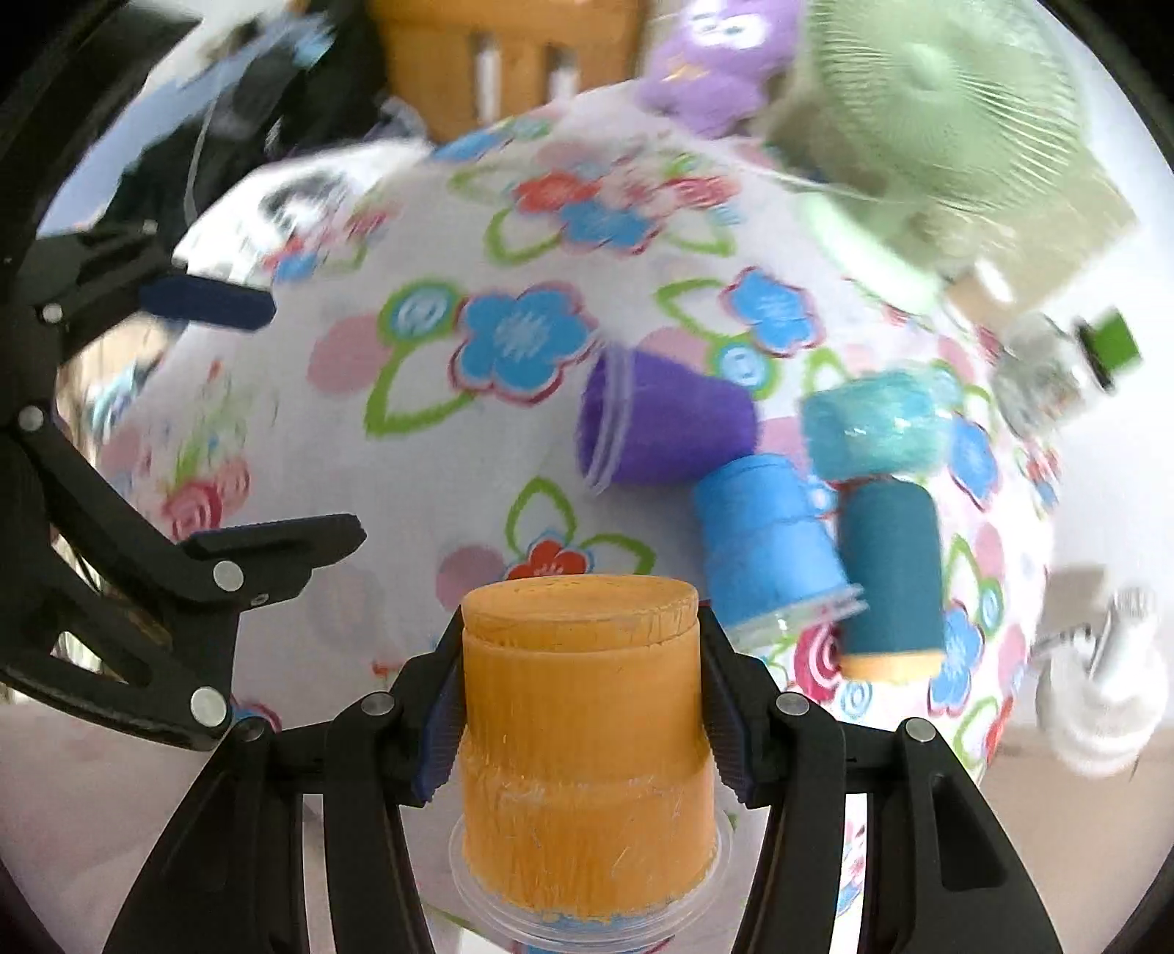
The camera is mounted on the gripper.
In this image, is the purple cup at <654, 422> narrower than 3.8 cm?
no
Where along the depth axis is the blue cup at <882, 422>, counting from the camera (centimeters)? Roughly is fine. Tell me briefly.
Approximately 21 cm.
